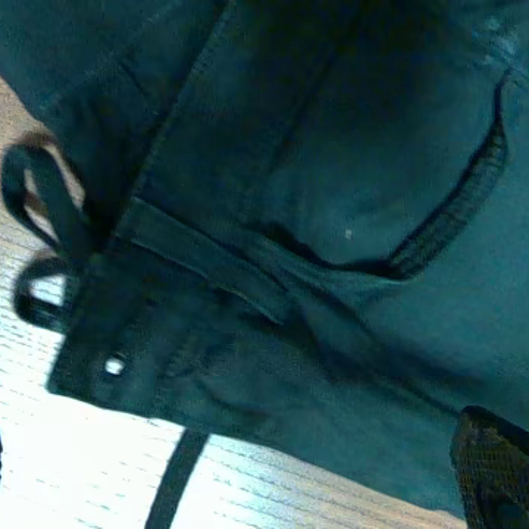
[INFO] the black soft fabric garment at x=381, y=171 from gripper fingertips: 14.5 centimetres
